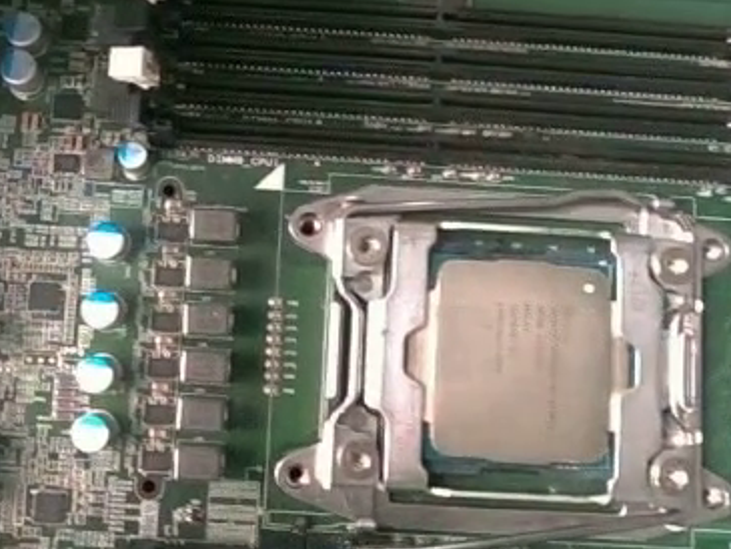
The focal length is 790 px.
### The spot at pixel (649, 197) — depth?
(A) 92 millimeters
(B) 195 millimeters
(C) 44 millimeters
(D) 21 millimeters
B

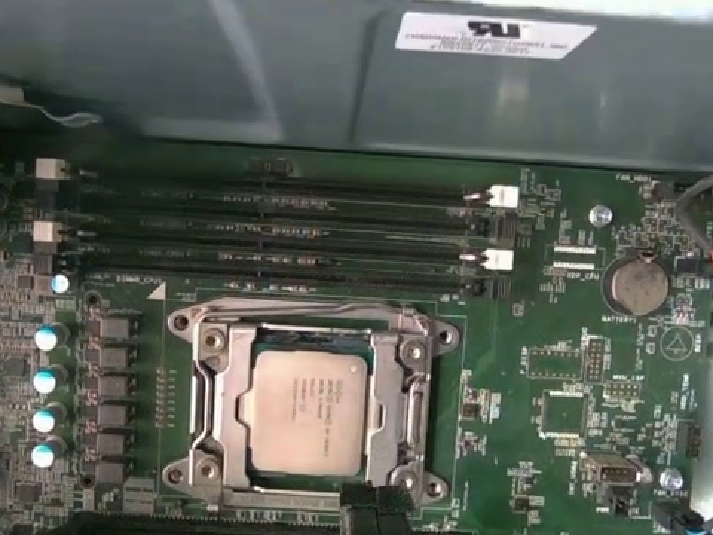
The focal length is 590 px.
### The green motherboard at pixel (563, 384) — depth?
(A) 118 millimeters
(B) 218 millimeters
B

